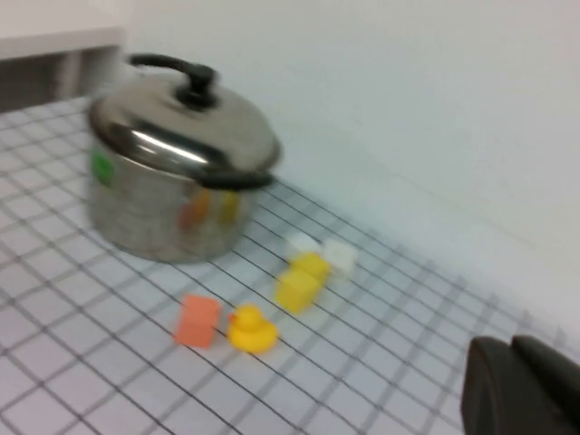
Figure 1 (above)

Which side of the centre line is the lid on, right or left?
left

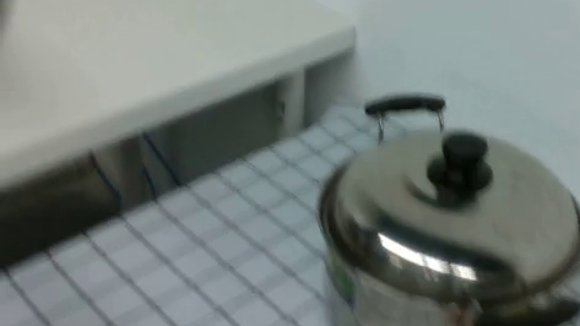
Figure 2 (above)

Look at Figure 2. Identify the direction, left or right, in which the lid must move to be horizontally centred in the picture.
left

